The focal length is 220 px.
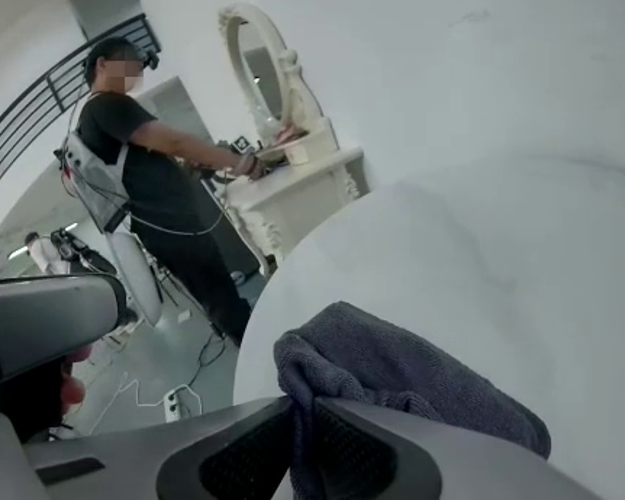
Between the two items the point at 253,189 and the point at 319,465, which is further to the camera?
the point at 253,189

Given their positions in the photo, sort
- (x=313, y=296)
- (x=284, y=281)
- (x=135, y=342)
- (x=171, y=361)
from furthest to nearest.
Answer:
(x=135, y=342) → (x=171, y=361) → (x=284, y=281) → (x=313, y=296)

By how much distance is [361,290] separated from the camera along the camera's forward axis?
0.183m

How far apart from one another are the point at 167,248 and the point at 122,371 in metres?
1.872

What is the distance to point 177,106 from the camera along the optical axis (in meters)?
2.840

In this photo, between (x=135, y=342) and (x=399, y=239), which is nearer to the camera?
(x=399, y=239)

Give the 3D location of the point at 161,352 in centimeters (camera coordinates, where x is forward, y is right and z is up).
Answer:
(151.4, -131.4, -84.0)

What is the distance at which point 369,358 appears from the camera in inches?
4.33

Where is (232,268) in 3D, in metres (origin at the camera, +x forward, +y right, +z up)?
(1.934, -0.730, -0.158)

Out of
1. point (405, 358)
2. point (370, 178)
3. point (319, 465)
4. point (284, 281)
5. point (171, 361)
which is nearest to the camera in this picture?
point (319, 465)

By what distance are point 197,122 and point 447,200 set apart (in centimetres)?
390.4

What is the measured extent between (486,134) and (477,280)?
44.2 centimetres

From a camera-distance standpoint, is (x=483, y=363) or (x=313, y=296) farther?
(x=313, y=296)

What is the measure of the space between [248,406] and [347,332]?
6.8cm

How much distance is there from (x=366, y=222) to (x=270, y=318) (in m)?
0.172

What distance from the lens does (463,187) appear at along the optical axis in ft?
0.899

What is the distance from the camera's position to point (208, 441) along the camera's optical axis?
1.90 inches

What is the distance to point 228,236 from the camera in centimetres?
184.1

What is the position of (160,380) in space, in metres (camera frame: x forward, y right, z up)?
(1.253, -1.167, -0.941)

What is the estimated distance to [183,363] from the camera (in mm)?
1330

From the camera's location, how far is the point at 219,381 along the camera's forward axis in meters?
1.095

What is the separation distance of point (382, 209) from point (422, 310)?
18.4 centimetres

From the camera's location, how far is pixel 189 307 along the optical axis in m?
1.912
